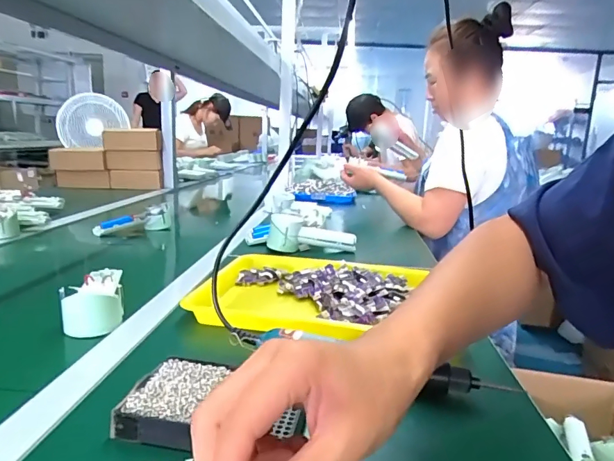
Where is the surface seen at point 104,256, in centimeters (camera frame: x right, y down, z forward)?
(-43.0, 5.5, 95.2)

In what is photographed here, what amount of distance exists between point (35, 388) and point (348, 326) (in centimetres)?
30.7

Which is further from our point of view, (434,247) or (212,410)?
(434,247)

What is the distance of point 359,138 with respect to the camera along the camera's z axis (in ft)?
8.256

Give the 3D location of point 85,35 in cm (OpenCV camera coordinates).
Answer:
(-54.6, -48.1, 110.3)

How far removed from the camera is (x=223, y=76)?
205.0cm

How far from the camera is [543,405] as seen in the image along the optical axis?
39.70 inches

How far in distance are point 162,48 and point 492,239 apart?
135.8cm

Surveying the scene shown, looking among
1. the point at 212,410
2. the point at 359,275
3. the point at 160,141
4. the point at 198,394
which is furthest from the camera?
the point at 160,141

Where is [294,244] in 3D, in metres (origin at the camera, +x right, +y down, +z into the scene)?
(-0.024, 0.028, 0.875)

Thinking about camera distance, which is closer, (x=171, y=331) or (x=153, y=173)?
(x=171, y=331)

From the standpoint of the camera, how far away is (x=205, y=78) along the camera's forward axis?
1931mm

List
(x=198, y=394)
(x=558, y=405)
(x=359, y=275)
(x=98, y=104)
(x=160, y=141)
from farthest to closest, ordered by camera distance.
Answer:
(x=98, y=104) > (x=160, y=141) > (x=558, y=405) > (x=359, y=275) > (x=198, y=394)

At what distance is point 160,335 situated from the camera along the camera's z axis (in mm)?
512

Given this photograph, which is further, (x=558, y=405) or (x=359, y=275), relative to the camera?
(x=558, y=405)

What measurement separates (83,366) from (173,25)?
3.852 feet

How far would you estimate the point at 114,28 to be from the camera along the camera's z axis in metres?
1.145

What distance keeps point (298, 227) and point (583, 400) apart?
74.7 cm

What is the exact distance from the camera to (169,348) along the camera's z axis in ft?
1.611

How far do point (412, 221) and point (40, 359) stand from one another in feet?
2.973

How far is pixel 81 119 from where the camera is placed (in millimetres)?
2156

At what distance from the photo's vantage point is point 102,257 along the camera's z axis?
947mm

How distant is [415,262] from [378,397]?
3.133 feet
